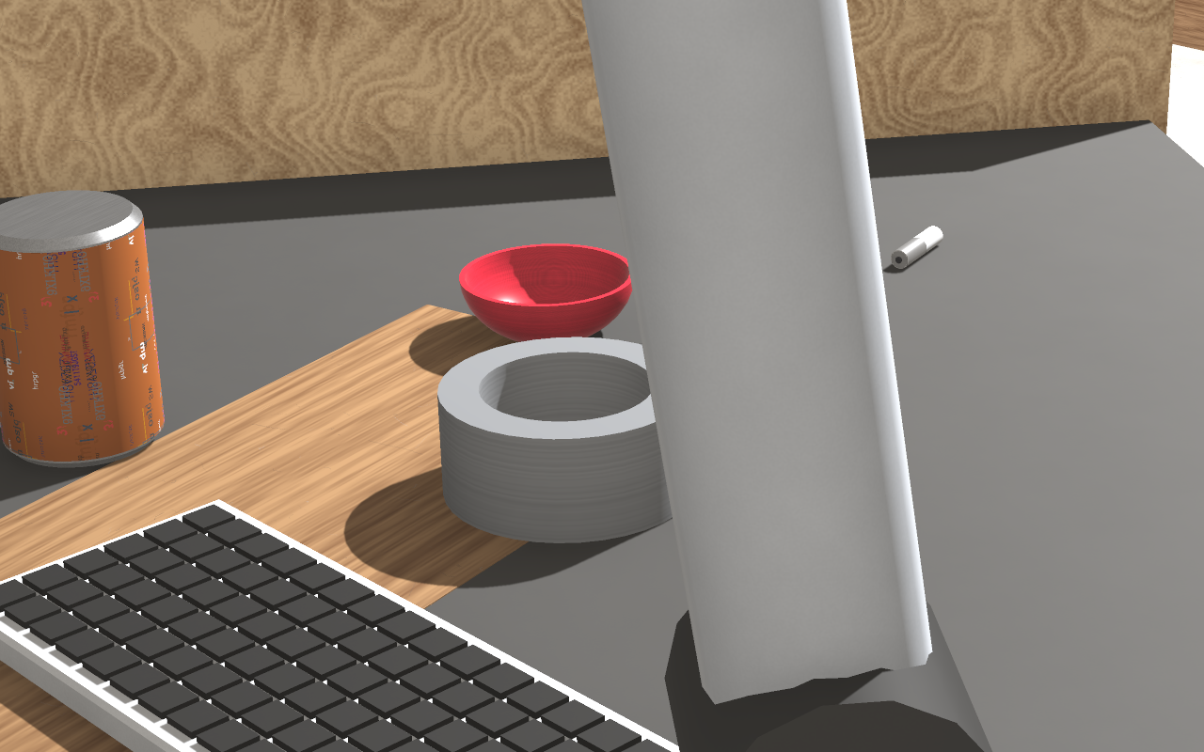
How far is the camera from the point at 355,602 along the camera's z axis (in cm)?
97.0

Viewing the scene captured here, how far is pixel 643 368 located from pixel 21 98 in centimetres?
54.0

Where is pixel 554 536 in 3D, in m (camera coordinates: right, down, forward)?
(-0.020, 0.067, 1.046)

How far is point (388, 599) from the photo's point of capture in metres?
0.969

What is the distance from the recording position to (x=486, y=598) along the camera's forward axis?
1.005m

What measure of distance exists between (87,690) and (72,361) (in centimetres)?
22.9

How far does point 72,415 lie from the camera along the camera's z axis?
3.660 feet

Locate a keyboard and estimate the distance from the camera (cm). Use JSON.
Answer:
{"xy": [275, 653], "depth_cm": 93.8}

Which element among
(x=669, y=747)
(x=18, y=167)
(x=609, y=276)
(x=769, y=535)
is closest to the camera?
(x=769, y=535)

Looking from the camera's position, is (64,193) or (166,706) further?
(64,193)

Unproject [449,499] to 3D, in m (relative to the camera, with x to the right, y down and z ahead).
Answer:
(-0.066, 0.053, 1.078)

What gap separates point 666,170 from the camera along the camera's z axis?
55.1 cm

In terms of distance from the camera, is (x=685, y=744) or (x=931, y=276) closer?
(x=685, y=744)

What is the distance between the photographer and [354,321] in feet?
4.225

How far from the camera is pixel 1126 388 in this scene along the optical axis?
3.874 feet

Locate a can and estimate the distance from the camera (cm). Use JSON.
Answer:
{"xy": [76, 330], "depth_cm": 110.1}

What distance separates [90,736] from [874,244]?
0.449 metres

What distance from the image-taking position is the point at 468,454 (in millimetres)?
1051

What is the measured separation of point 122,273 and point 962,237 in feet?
1.624
